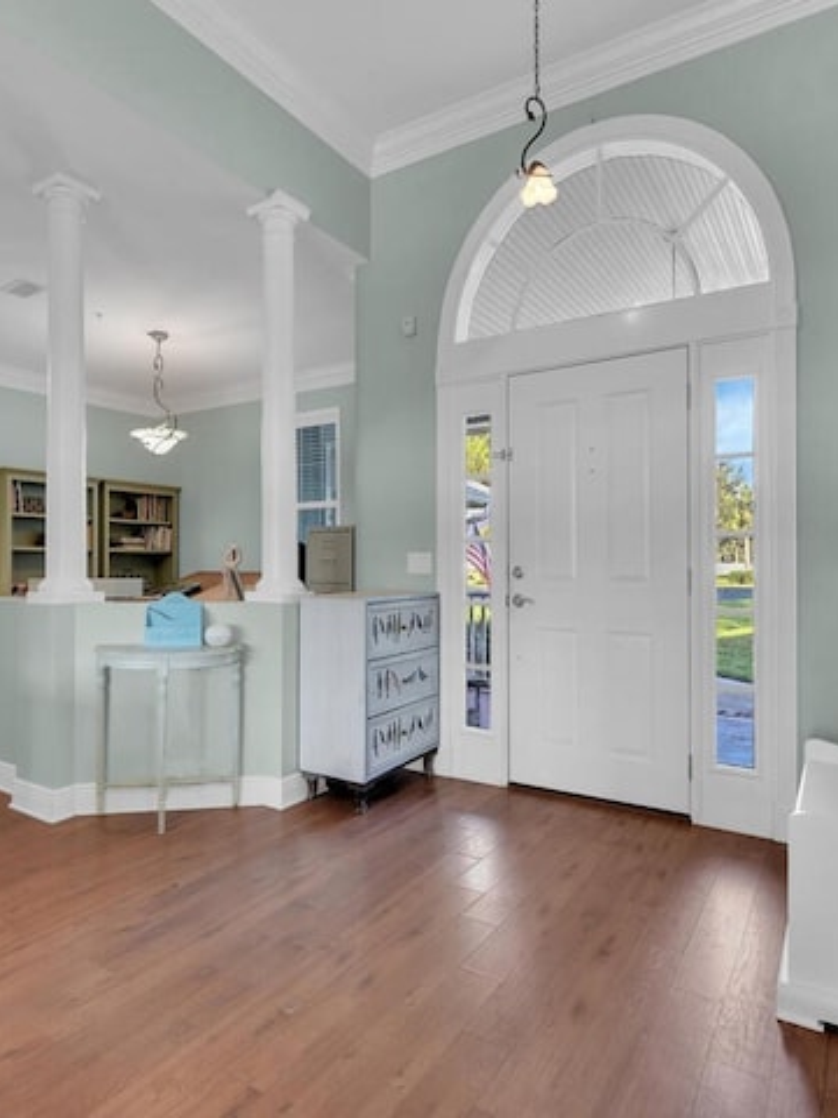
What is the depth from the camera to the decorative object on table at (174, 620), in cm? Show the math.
Opposite edges: (144, 620), (206, 620)
Actual span parallel to the image plane ≈ 28.2 cm
Apparent span = 206 − 144 = 62 px
Focal length ≈ 710 px
Depth = focal length × actual span ÷ apparent span = 710 × 28.2 ÷ 62 = 322.9 cm
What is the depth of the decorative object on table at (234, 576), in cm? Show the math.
Opposite edges: (230, 547), (237, 601)
Actual span parallel to the image plane ≈ 28.5 cm
Apparent span = √((237 − 230)² + (601 − 547)²) = 54 px
Depth = focal length × actual span ÷ apparent span = 710 × 28.5 ÷ 54 = 374.7 cm
